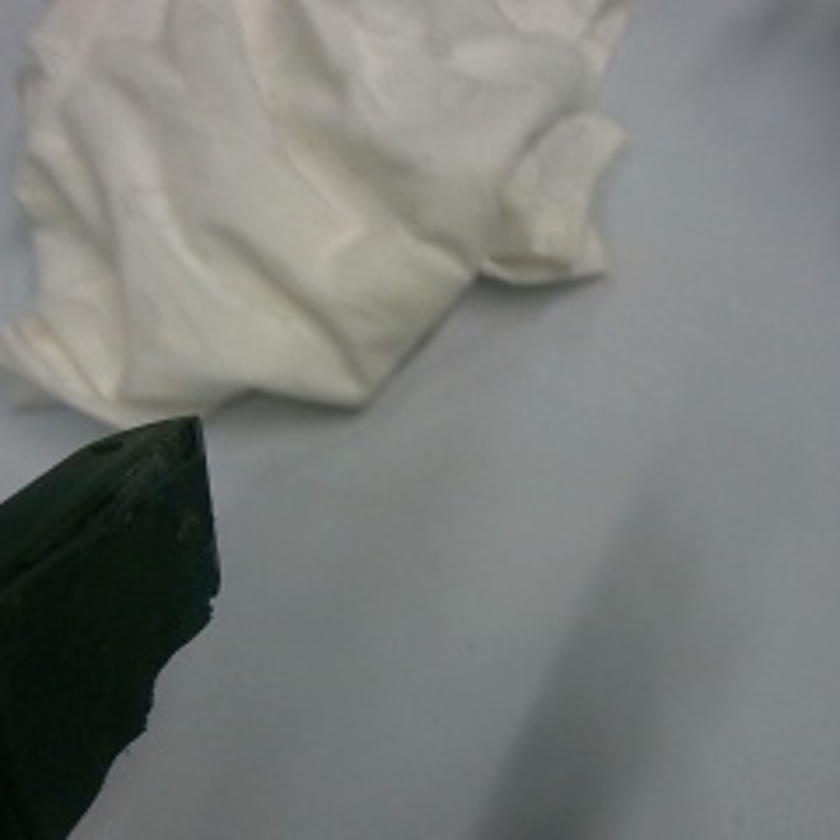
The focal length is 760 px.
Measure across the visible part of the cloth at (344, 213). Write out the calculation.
Actual span ≈ 16.7 cm
Edges: (22, 213), (593, 213)
Span in the image = 593 − 22 = 571 px
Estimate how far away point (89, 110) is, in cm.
21.2
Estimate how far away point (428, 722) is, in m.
0.173
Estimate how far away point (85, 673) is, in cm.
6.8
